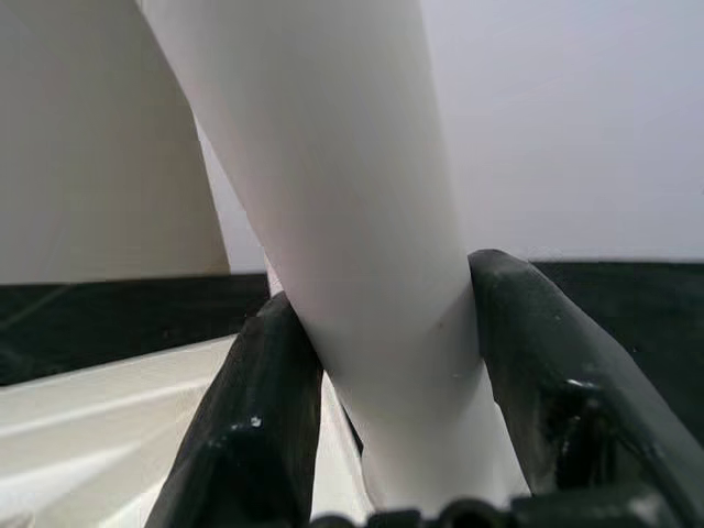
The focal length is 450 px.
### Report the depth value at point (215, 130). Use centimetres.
6.4 centimetres

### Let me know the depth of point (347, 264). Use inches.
2.6 inches

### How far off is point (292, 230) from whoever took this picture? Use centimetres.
6.6 centimetres

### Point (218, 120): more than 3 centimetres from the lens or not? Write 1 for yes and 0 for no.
1

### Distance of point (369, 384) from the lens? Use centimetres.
8.1 centimetres

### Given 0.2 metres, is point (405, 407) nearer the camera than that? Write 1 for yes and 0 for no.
1

